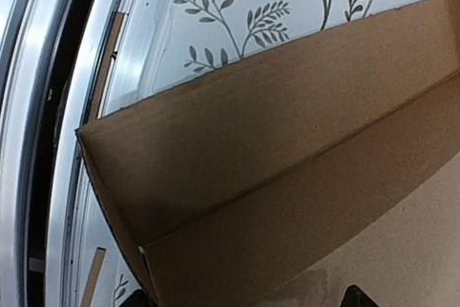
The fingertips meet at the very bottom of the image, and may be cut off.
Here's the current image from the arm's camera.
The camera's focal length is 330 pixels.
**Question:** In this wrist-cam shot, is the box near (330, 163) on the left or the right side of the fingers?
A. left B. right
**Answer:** B. right

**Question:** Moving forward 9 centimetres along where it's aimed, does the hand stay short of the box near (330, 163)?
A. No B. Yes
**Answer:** A. No

